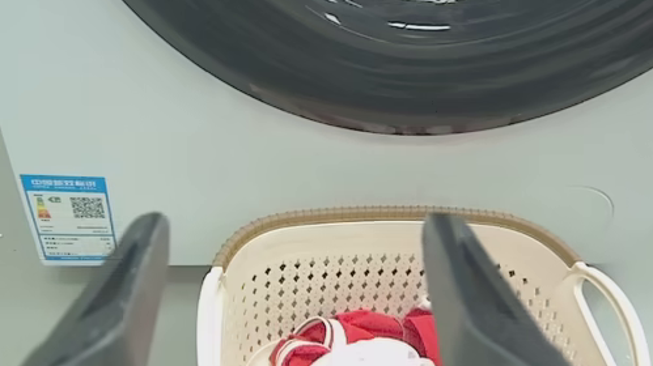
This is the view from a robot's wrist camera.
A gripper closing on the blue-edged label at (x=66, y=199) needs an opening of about 7.7 cm.
